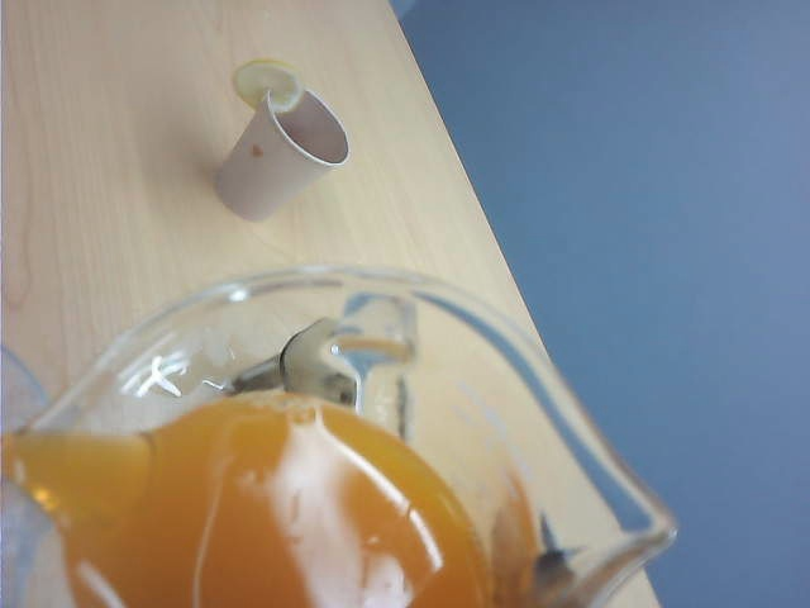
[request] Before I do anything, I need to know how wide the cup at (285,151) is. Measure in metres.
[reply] 0.059 metres wide.
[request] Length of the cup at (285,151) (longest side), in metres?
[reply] 0.109 metres, roughly.
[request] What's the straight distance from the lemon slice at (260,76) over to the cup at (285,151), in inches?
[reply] I'd say 2.1 inches.
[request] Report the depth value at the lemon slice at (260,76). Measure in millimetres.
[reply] That's 397 millimetres.
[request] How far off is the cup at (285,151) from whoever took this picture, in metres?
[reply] I'd say 0.404 metres.
